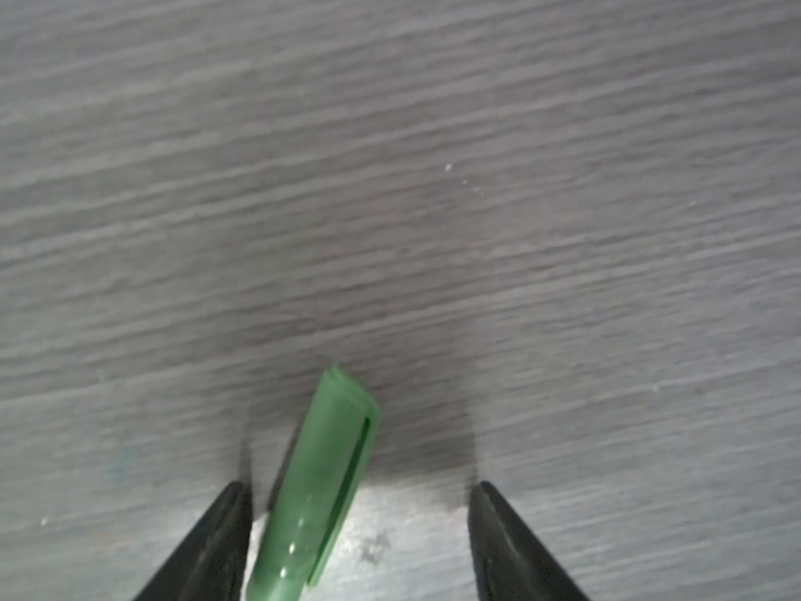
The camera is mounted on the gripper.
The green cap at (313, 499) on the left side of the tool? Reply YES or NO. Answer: YES
